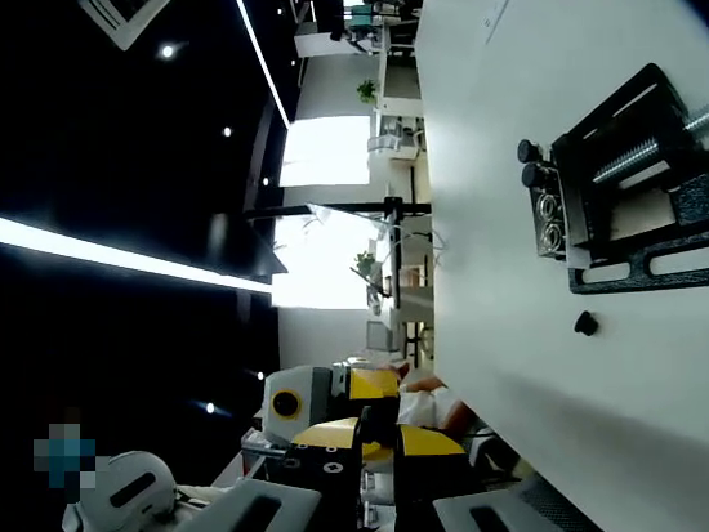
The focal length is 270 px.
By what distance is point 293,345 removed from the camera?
4.66 meters

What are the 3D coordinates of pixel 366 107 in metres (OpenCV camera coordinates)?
(0.200, -3.167, 4.777)

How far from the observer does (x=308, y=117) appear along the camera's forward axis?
4.88 meters

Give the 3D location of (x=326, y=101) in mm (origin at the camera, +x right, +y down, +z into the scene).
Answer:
(-604, -3405, 4863)

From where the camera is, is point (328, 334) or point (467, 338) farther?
point (328, 334)

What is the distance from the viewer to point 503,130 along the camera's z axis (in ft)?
0.98

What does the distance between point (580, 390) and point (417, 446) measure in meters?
0.18

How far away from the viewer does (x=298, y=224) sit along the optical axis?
4691 millimetres

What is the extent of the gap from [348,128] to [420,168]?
5.350ft

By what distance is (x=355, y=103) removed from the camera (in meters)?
4.80

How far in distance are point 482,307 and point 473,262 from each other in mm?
84

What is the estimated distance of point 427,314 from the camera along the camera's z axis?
104.64 inches

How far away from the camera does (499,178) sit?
0.33m

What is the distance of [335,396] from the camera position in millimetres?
222

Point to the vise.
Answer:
(704, 217)

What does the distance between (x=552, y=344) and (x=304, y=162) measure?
5240 mm

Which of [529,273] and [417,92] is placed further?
[417,92]
